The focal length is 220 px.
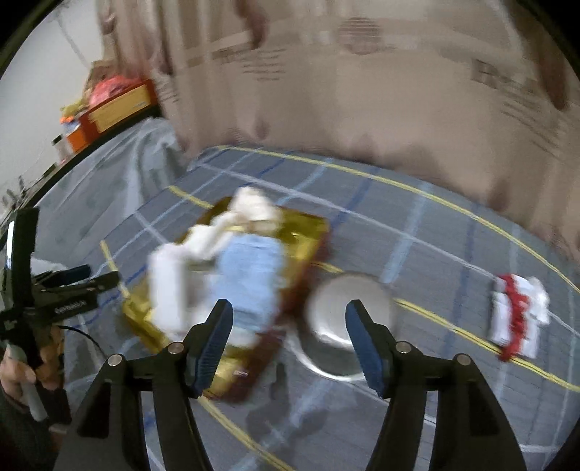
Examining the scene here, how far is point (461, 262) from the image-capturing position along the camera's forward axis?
0.25 meters

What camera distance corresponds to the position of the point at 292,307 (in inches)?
8.86

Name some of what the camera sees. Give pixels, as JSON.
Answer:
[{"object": "metal bowl", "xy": [340, 312]}]

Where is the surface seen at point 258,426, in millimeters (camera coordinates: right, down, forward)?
(-29, 173, 162)

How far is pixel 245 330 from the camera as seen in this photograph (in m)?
0.19

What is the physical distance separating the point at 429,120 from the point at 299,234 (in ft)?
0.98

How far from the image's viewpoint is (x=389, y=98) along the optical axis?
0.29 metres

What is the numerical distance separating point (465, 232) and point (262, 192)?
0.37m

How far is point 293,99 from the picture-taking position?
405 millimetres

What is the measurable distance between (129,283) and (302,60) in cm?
50.3

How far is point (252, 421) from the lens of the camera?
166 millimetres

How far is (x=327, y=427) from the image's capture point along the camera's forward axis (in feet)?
0.51

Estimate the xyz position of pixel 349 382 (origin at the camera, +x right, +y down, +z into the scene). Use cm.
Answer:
(6.0, 13.3, 18.4)

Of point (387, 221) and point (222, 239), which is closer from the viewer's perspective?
point (222, 239)

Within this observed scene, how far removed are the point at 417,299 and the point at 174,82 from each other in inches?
28.72

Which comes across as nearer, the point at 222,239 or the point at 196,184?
the point at 222,239

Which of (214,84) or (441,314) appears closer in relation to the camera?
(441,314)

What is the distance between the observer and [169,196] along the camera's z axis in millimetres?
465
